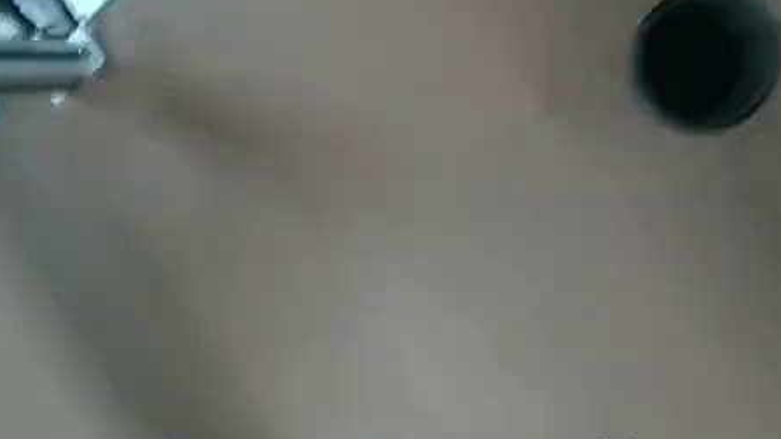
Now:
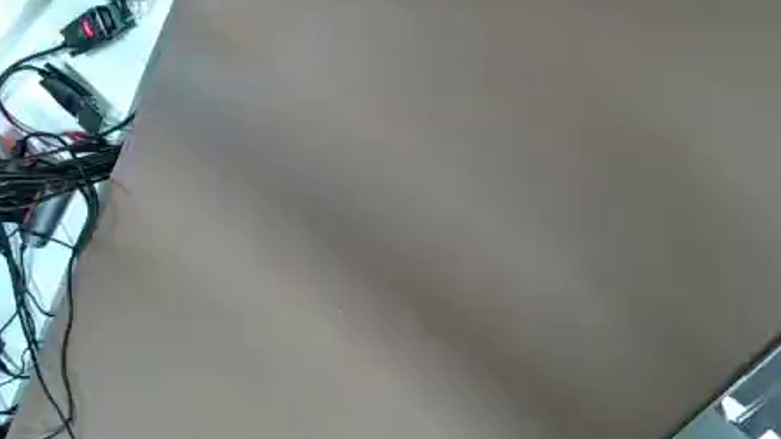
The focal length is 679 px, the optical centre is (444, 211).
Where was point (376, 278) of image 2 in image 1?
[133, 392]
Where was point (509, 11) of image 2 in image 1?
[301, 226]
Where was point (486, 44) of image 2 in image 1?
[277, 243]
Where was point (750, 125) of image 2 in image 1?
[460, 385]
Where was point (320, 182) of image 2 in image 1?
[105, 295]
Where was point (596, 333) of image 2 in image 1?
out of view
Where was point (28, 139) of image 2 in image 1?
out of view
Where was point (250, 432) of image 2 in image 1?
out of view
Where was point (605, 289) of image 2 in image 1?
out of view
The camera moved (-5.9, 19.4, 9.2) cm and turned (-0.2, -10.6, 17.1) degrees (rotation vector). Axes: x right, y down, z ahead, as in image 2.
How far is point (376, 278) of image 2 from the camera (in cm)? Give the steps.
In image 1: (133, 392)
Lens distortion: small
Without the rotation = (133, 392) rotated by (0.2, 10.6, -17.1) degrees = (334, 440)
Parallax in y = 440 - 278 = 162 px
Pixels from centre = 440 - 211 = 229 px
Depth = (focal length · move down - pixels from centre · move ahead) / parallax = (679 · 19.4 - 229 · 9.2) / 162 = (13172.6 - 2106.8) / 162 = 11065.8 / 162 = 68.3 cm
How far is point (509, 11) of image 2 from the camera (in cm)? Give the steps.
In image 1: (301, 226)
Lens distortion: small
Without the rotation = (301, 226) rotated by (0.2, 10.6, -17.1) degrees = (437, 246)
Parallax in y = 246 - 11 = 235 px
Pixels from centre = 246 - 211 = 35 px
Depth = (focal length · move down - pixels from centre · move ahead) / parallax = (679 · 19.4 - 35 · 9.2) / 235 = (13172.6 - 322) / 235 = 12850.6 / 235 = 54.7 cm
